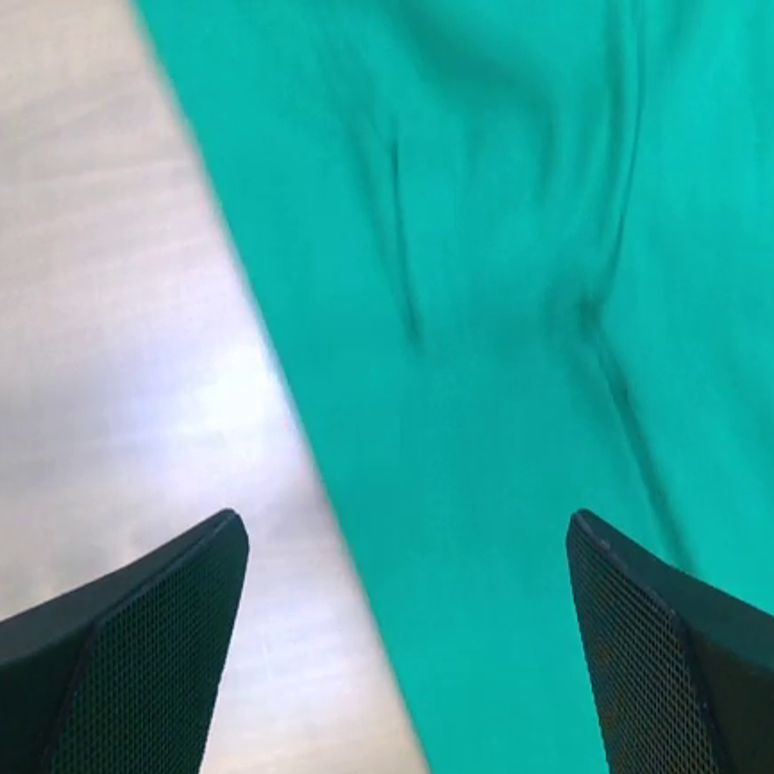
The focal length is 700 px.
how far is the green cloth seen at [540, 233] off the gripper centerline, left or right, in mm? A rough figure will do.
Answer: right: 49 millimetres
Along the approach axis only, how far from the fingertips to the green cloth, in mm? A rough figure will do.
Answer: around 157 millimetres
